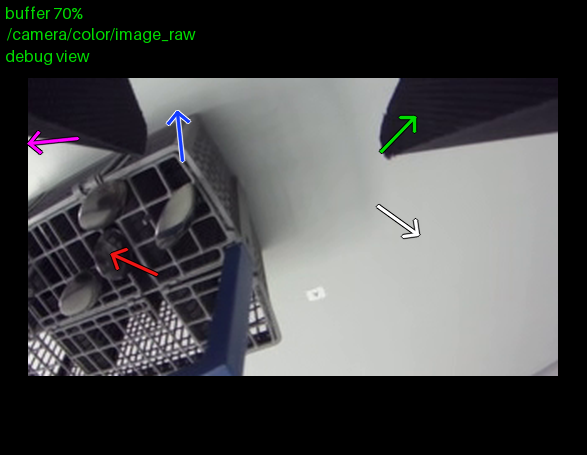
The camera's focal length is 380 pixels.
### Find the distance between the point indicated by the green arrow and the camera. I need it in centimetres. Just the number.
8.8

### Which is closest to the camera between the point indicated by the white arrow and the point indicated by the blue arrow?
point indicated by the blue arrow

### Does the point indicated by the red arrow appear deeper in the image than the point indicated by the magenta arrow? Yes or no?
No

